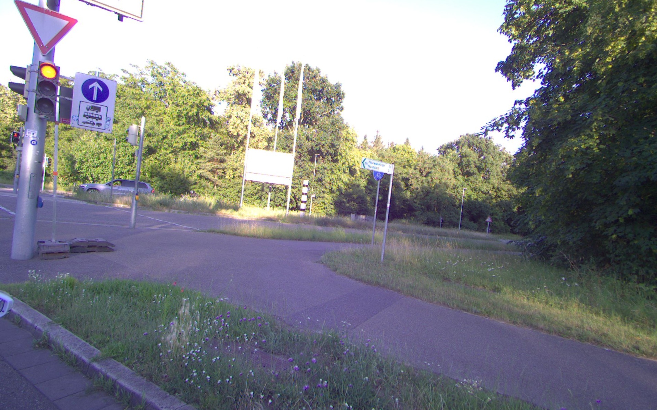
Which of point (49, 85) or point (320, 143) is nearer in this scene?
point (49, 85)

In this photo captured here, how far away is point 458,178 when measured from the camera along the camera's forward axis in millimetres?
71365

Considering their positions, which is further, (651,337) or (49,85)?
(49,85)

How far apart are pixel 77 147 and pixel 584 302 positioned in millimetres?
46142

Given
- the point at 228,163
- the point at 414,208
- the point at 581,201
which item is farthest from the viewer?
the point at 414,208

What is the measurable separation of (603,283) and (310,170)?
40064 mm

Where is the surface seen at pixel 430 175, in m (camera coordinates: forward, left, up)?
(64.41, -19.13, 7.10)

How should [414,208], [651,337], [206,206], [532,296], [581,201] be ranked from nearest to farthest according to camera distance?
[651,337] → [532,296] → [581,201] → [206,206] → [414,208]

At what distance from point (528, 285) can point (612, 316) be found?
2294 mm

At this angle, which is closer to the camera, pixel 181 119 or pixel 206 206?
pixel 206 206

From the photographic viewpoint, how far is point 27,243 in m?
5.65

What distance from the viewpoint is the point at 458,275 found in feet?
26.6

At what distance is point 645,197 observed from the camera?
769cm

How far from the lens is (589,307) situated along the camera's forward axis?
6.27 metres

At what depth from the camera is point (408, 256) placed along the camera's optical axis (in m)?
9.11

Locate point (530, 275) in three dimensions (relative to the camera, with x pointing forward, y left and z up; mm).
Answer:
(8981, -5344, -1561)

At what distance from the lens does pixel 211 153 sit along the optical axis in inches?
1749

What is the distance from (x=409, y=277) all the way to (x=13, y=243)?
322 inches

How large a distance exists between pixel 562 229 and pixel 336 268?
720 cm

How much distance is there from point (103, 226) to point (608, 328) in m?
13.1

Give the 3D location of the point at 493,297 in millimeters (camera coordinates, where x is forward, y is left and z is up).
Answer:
(6431, -3116, -1528)

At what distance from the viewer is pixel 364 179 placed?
64.1 m

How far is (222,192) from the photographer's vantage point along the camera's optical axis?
43.7 m
